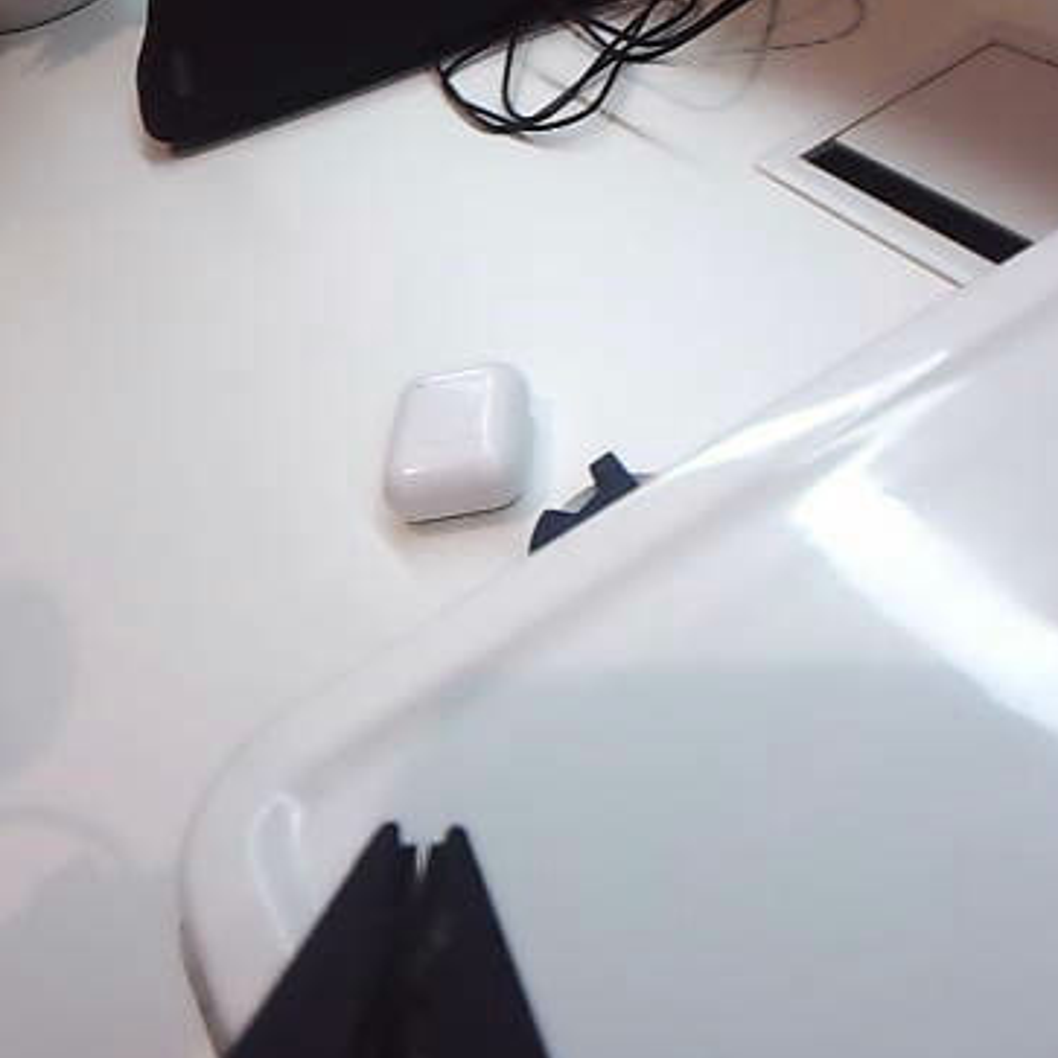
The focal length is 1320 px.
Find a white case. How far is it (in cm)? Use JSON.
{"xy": [459, 441], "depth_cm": 39.8}
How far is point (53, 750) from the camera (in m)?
0.379
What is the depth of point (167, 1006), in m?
0.310
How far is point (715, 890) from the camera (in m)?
0.127
